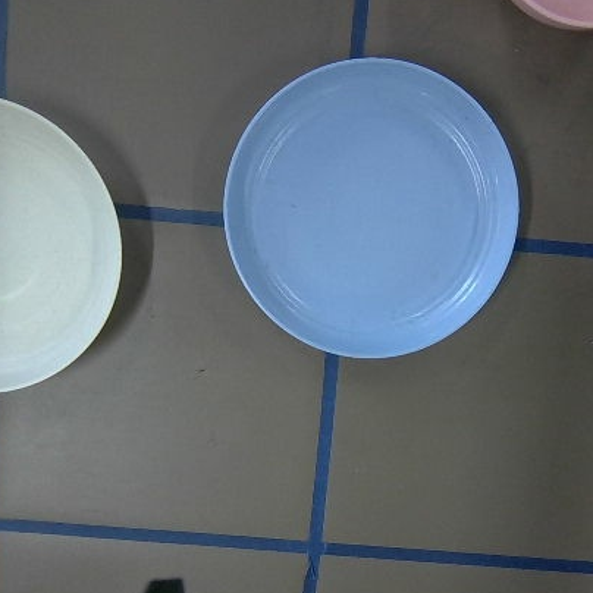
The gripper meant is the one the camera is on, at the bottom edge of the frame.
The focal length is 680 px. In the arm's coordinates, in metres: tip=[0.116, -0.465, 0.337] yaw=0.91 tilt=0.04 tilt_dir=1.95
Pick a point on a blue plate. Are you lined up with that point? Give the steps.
Blue plate: at (373, 191)
Where the gripper would land: (347, 387)
Gap right in the image ≈ 0.022 m
Gap up in the image ≈ 0.141 m
Image right, in the arm's axes = (cos(yaw), sin(yaw)) = (cos(0.91), sin(0.91)) = (0.614, 0.790)
Image up, in the arm's axes = (-sin(yaw), cos(yaw)) = (-0.790, 0.614)
Move = gap right * image right + gap up * image up = 0.022 * (0.614, 0.790) + 0.141 * (-0.790, 0.614) = (-0.098, 0.104) m
Goal = tip + move = (0.116, -0.465) + (-0.098, 0.104) = (0.018, -0.361) m
Distance to move = sqrt((-0.098)^2 + 0.104^2) = 0.143 m
Lined up (within 0.02 m)? 0.143 >= 0.02, so no
